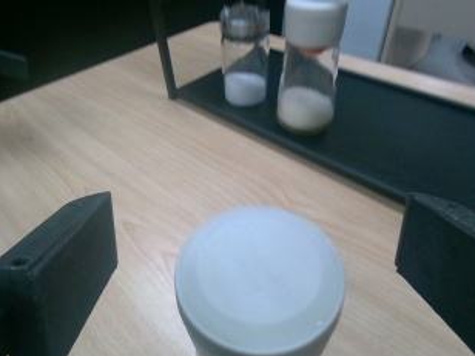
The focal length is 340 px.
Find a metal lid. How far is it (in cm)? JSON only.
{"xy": [244, 17], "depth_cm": 40.0}
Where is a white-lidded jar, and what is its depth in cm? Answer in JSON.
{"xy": [313, 17], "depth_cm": 31.3}
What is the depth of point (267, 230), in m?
0.141
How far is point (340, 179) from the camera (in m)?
0.347
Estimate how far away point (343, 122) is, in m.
0.408
